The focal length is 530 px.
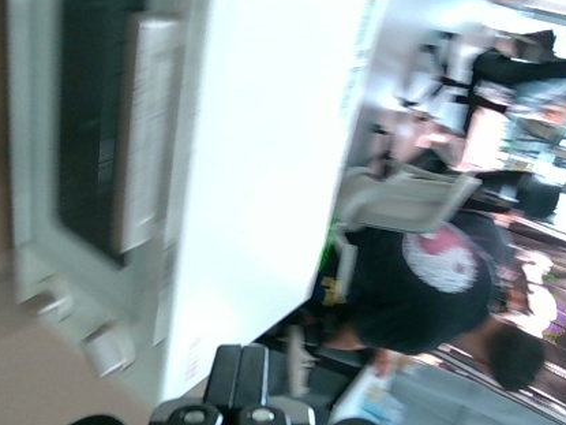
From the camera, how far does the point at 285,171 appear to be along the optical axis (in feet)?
1.274

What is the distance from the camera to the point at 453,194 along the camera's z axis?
1.616 m

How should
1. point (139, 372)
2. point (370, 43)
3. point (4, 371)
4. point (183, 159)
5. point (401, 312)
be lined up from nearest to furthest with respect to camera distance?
point (183, 159)
point (139, 372)
point (370, 43)
point (4, 371)
point (401, 312)

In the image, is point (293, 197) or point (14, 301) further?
point (14, 301)

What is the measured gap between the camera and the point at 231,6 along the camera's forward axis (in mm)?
267

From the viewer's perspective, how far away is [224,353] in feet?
0.473

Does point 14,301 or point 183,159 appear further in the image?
point 14,301

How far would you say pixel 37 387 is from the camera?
0.570 m

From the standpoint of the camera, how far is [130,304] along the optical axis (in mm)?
368

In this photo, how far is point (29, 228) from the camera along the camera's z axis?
427 mm

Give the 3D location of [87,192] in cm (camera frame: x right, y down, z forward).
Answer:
(-14.0, -1.5, 37.6)

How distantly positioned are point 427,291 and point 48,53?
1385mm

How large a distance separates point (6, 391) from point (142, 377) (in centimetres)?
24.0

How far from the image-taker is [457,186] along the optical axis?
1643mm

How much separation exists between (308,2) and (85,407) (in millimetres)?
566

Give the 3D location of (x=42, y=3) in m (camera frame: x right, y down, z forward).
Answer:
(-0.164, -0.143, 0.350)

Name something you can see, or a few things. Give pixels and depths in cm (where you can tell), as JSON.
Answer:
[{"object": "door", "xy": [86, 77]}, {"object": "silver handle", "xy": [143, 130], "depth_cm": 27.4}]

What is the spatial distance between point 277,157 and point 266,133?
0.096ft
